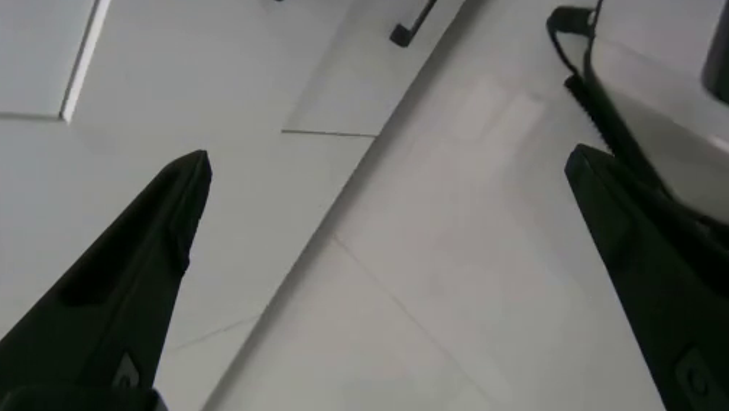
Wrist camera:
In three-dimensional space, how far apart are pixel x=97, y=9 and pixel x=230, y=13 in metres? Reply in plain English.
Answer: Around 0.089 m.
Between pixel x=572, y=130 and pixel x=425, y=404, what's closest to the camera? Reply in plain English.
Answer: pixel x=572, y=130
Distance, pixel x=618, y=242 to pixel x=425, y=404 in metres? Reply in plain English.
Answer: They're about 0.782 m apart.
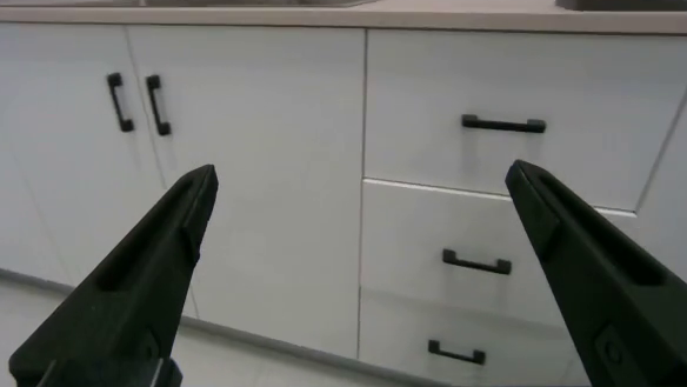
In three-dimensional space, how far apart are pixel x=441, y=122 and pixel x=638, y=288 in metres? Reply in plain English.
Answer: Around 0.479 m.
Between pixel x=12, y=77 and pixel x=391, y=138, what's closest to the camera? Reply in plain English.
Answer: pixel x=391, y=138
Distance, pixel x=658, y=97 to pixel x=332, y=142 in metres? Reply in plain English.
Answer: They're about 0.412 m apart.
